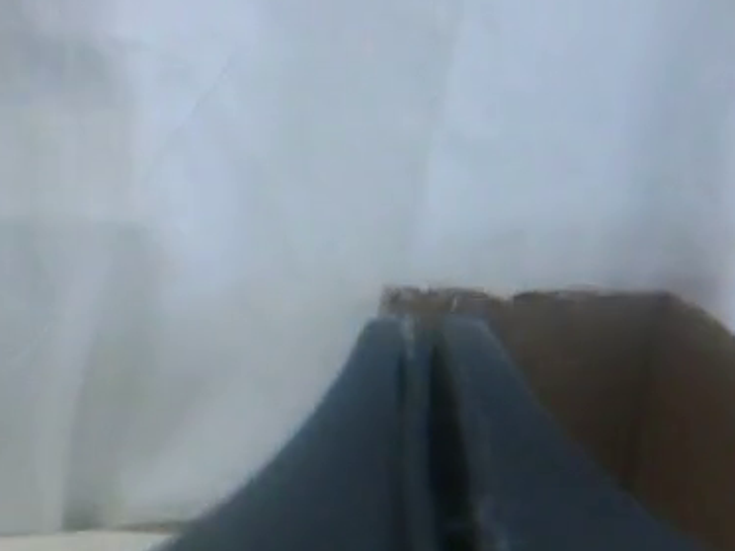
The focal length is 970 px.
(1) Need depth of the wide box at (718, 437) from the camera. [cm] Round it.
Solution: The range from the camera to the wide box at (718, 437) is 58cm.
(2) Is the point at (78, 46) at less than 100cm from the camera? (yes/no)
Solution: Yes.
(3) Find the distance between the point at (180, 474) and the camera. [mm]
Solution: In camera coordinates, the point at (180, 474) has a depth of 666mm.
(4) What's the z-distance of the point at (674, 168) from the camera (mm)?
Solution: Along the camera's viewing axis, the point at (674, 168) is 638mm out.
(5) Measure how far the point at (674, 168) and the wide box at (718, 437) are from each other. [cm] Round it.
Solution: The real-world distance between the point at (674, 168) and the wide box at (718, 437) is approximately 18cm.
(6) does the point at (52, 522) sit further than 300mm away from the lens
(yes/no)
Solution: Yes.
